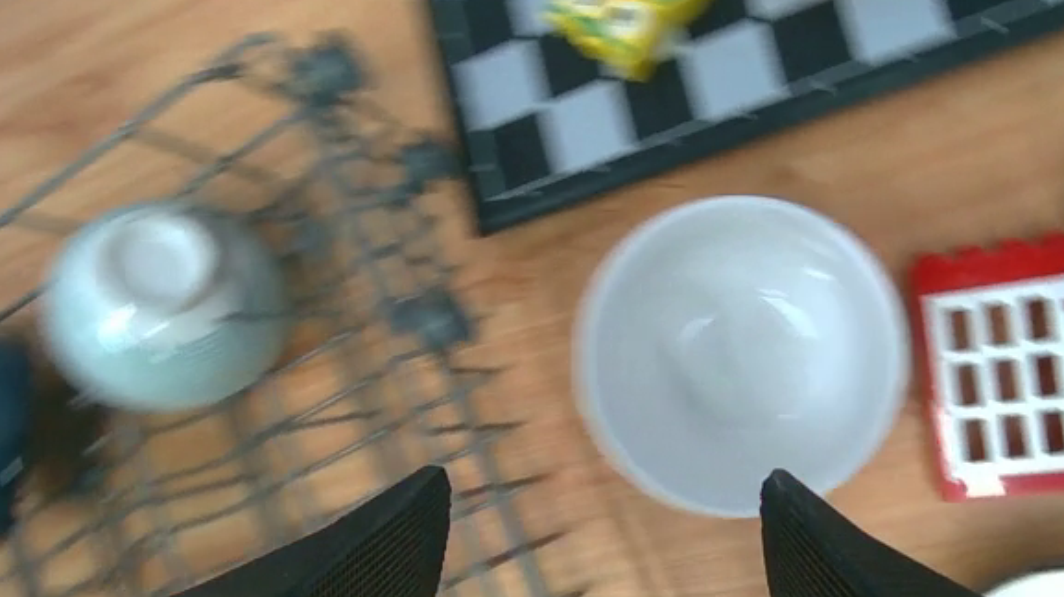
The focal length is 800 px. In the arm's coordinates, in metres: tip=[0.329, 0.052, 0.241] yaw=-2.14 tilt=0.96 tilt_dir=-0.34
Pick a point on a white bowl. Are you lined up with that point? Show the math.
White bowl: pixel (742, 328)
Spot straight below the gripper: (771, 452)
Error right in the image ≈ -0.006 m
Error up in the image ≈ 0.052 m
Image right, in the arm's axes = (cos(yaw), sin(yaw)) = (cos(-2.14), sin(-2.14)) = (-0.539, -0.842)
Image up, in the arm's axes = (-sin(yaw), cos(yaw)) = (0.842, -0.539)
Move = error right × image right + error up × image up = -0.006 × (-0.539, -0.842) + 0.052 × (0.842, -0.539) = (0.047, -0.023) m
New position = tip + move = (0.329, 0.052) + (0.047, -0.023) = (0.376, 0.029) m
Distance to move = √(0.047² + (-0.023)²) = 0.052 m
Lined up (within 0.02 m)? 0.052 ≥ 0.02, so no
